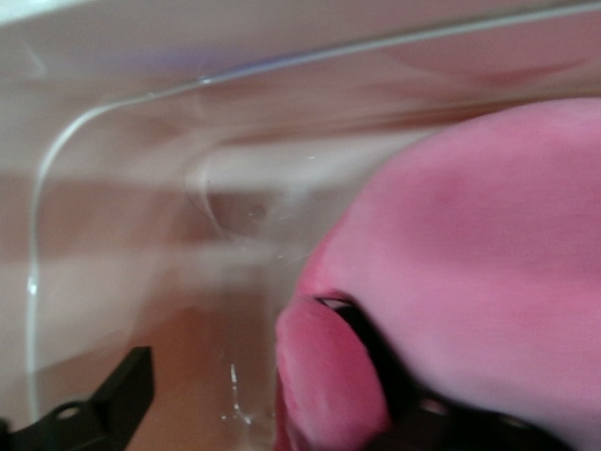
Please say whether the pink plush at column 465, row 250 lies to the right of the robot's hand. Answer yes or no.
Yes.
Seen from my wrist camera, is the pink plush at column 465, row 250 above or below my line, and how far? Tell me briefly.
5.5 cm up in the tool frame.
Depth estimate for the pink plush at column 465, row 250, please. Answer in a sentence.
It's 11.0 cm away.
